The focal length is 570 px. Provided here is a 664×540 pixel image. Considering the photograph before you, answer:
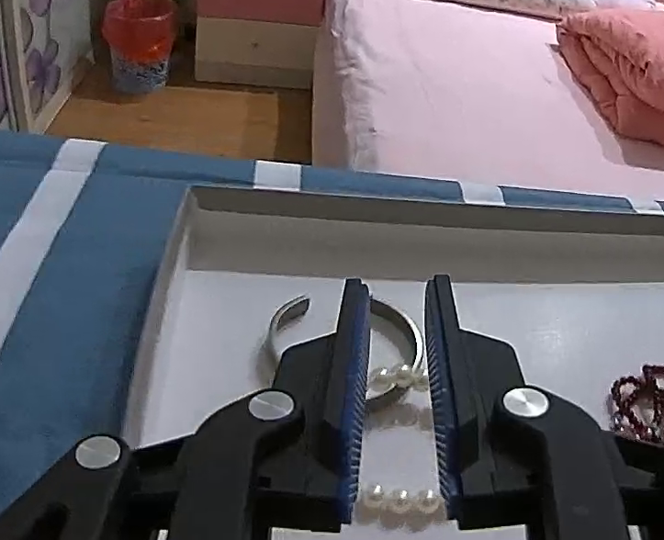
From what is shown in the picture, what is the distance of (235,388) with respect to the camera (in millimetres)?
229

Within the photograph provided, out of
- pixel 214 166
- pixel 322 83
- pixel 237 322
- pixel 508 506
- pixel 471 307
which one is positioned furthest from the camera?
pixel 322 83

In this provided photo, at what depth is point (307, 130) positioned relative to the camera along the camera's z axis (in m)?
1.761

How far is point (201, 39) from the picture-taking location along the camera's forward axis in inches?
70.71

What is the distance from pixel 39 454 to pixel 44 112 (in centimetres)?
168.1

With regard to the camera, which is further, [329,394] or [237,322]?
[237,322]

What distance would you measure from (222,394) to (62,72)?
179.2 centimetres

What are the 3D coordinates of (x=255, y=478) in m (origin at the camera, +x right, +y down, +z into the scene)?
(-0.010, 0.027, 0.071)

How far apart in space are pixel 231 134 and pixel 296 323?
152.4 centimetres

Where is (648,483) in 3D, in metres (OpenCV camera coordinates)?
(0.041, 0.032, 0.065)

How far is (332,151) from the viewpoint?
3.807ft

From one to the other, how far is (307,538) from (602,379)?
0.514ft

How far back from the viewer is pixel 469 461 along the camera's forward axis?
74 millimetres

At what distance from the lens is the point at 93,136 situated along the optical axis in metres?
1.596

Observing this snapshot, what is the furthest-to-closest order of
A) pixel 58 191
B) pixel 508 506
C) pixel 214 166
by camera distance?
pixel 214 166 → pixel 58 191 → pixel 508 506

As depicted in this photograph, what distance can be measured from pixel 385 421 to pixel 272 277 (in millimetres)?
92

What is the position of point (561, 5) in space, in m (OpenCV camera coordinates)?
(0.723, -0.820, 1.541)

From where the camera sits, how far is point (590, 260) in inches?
11.92

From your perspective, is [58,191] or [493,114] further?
[493,114]

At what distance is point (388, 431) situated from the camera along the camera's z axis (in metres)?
0.223

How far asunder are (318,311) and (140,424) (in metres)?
0.104

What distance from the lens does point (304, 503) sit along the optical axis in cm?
7.0
